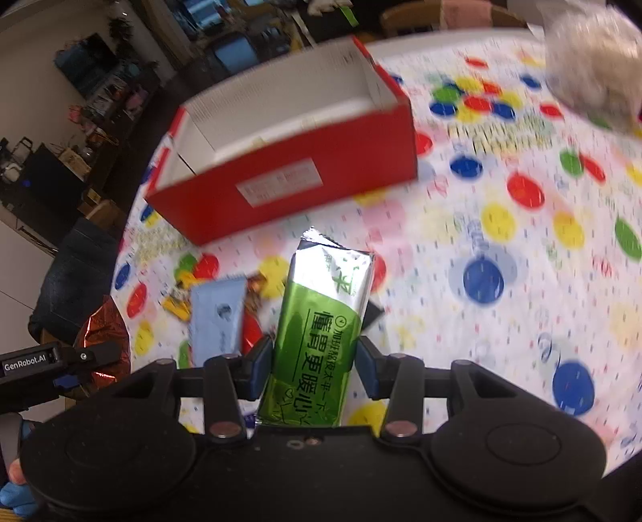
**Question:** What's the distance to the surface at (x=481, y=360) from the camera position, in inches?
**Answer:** Depth: 8.2 in.

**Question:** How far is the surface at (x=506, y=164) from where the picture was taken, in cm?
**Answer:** It's 27.6 cm away.

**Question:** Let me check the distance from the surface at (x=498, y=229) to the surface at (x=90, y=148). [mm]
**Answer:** Best guess: 3228 mm.

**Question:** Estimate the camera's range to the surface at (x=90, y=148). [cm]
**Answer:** I'd estimate 211.0 cm.

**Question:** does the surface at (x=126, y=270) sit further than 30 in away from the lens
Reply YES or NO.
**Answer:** NO

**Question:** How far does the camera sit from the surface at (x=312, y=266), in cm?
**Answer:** Maybe 14.7 cm.

